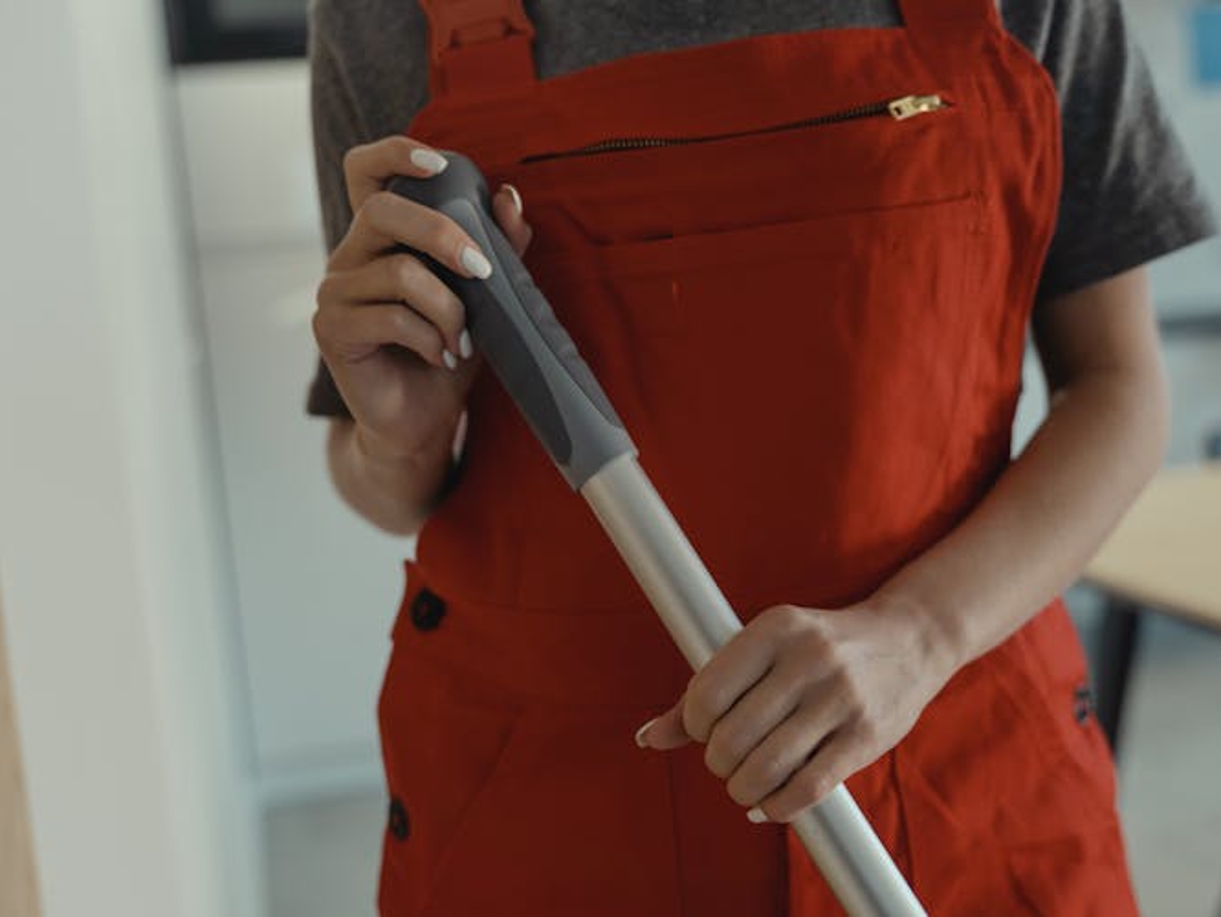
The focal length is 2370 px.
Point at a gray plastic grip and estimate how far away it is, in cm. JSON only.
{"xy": [521, 332], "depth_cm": 92.1}
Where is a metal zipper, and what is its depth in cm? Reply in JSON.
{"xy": [831, 118], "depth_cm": 98.6}
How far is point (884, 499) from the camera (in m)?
1.001
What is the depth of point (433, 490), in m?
1.061
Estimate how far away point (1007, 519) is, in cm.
100.8
